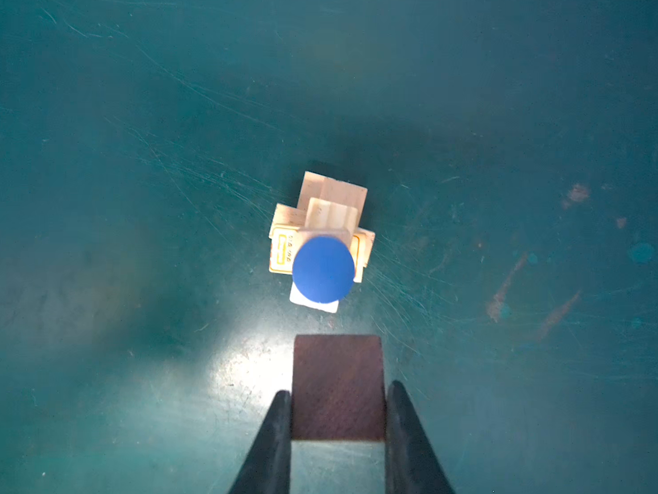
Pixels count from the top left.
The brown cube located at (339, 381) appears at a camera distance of 4 in.
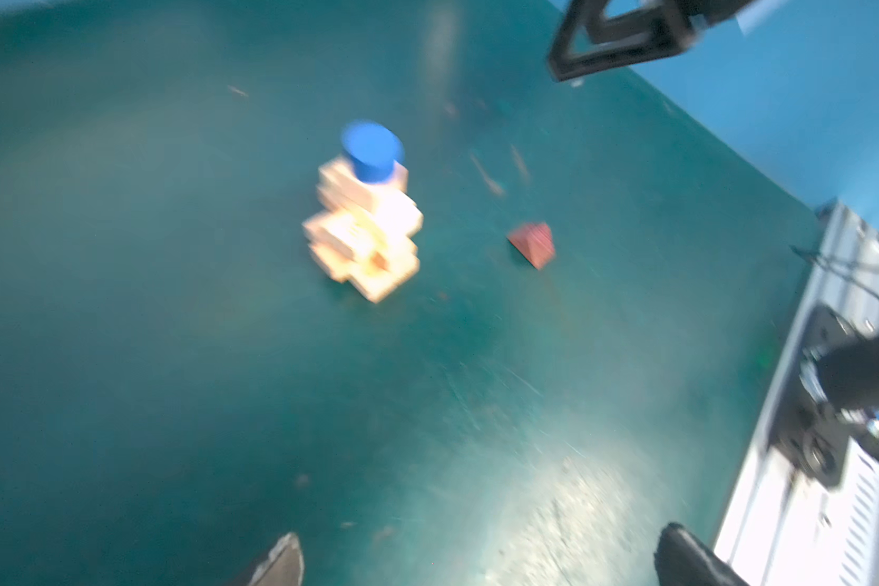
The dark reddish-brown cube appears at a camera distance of 13 in.
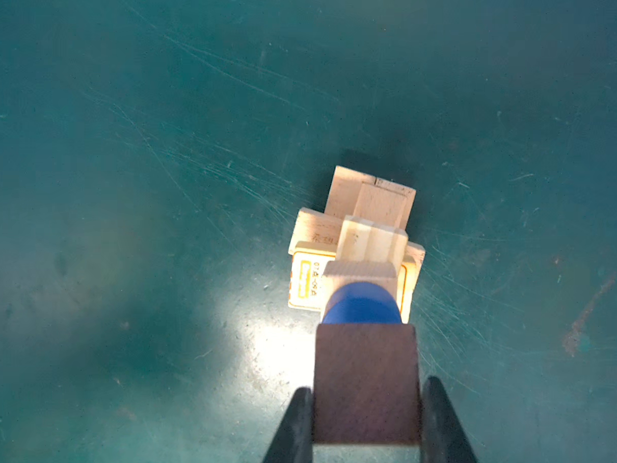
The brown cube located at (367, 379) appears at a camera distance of 3 in.
